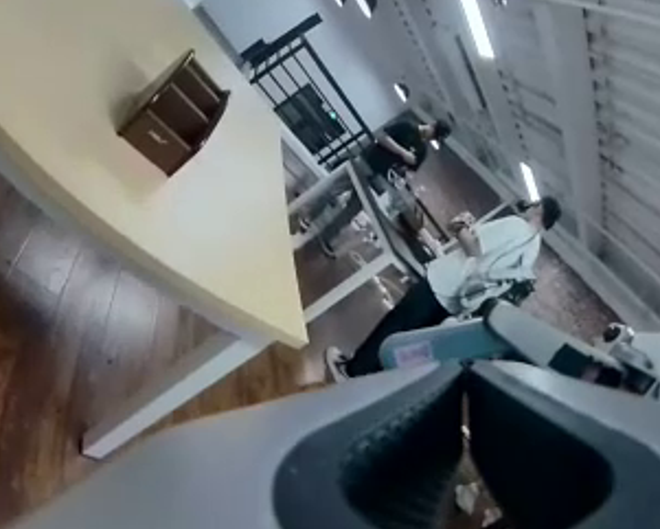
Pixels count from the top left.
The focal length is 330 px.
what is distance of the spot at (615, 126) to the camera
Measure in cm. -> It's about 199.7 centimetres away.
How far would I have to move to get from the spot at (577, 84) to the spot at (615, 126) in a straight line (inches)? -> Roughly 23.1 inches.
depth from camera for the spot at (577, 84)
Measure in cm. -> 191.1 centimetres from the camera.
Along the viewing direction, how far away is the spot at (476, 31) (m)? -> 2.253 metres from the camera.
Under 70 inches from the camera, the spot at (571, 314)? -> no
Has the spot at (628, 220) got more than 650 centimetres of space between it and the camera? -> no
